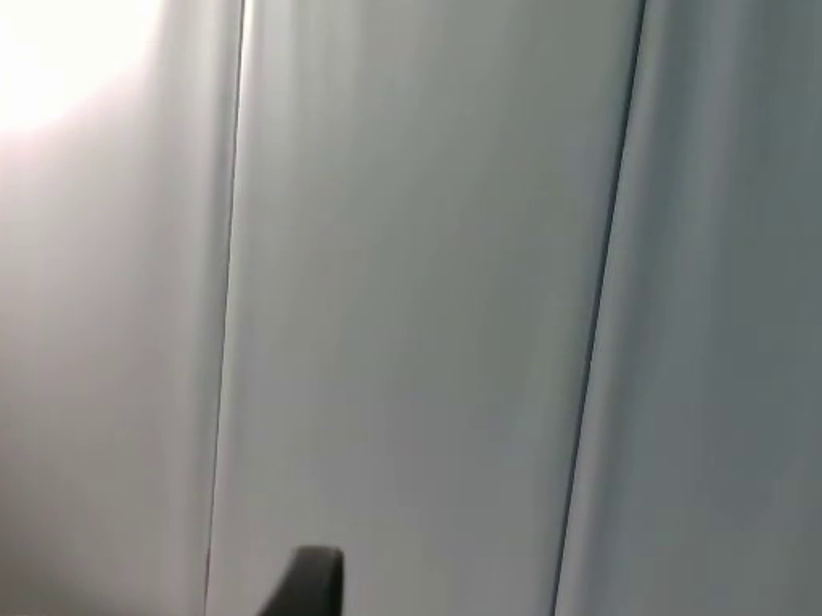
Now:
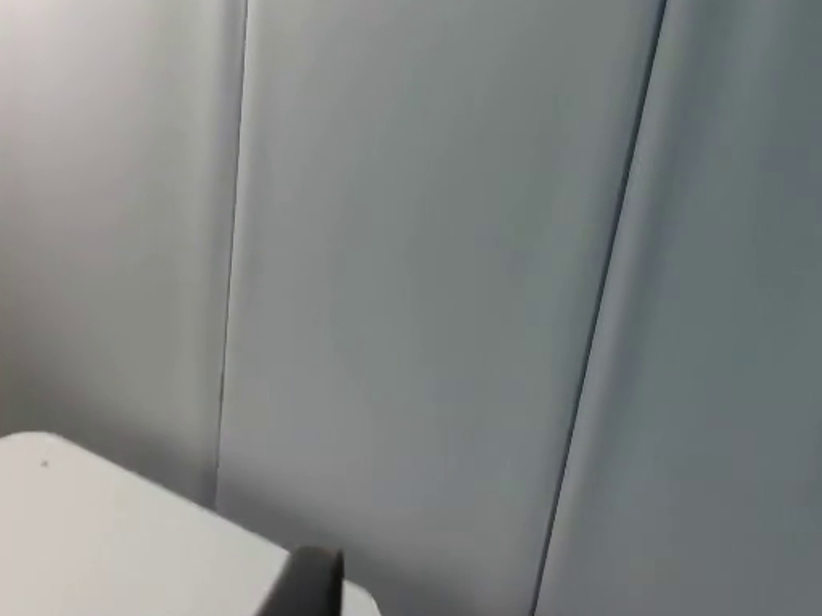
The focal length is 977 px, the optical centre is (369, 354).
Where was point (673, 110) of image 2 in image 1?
[629, 306]
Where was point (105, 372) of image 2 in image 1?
[92, 551]
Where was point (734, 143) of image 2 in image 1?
[688, 337]
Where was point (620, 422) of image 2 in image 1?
[601, 601]
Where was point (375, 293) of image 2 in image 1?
[358, 473]
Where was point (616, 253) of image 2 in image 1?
[587, 436]
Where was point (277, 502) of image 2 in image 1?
out of view
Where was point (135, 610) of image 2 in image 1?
out of view
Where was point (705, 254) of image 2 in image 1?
[670, 439]
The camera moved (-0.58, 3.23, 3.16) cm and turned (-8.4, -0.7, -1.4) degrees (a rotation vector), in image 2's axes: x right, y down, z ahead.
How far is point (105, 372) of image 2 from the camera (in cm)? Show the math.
In image 1: (92, 551)
Lens distortion: small
Without the rotation = (92, 551) rotated by (8.4, 0.7, 1.4) degrees = (107, 398)
Shift in y = 398 − 372 = 26 px
Pixels from centre = 398 − 354 = 44 px
Depth = (focal length × move down − pixels from centre × move ahead) ÷ shift = (977 × 3.23 − 44 × 3.16) ÷ 26 = (3155.71 − 139.04) ÷ 26 = 3016.67 ÷ 26 = 116.0 cm
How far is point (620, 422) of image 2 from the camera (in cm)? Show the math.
In image 1: (601, 601)
Lens distortion: small
Without the rotation = (601, 601) rotated by (8.4, 0.7, 1.4) degrees = (603, 459)
Shift in y = 459 − 422 = 37 px
Pixels from centre = 459 − 354 = 105 px
Depth = (focal length × move down − pixels from centre × move ahead) ÷ shift = (977 × 3.23 − 105 × 3.16) ÷ 37 = (3155.71 − 331.8) ÷ 37 = 2823.91 ÷ 37 = 76.3 cm
